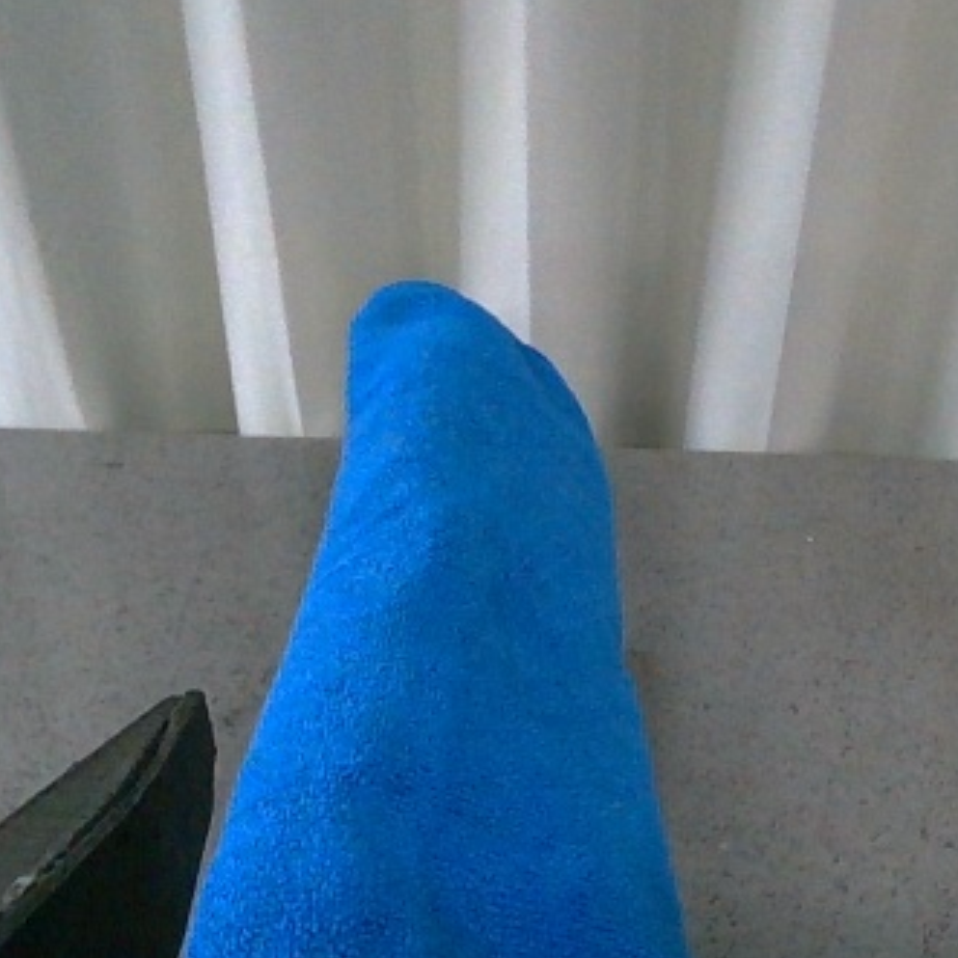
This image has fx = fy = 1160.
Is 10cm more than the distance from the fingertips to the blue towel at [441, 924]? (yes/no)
no

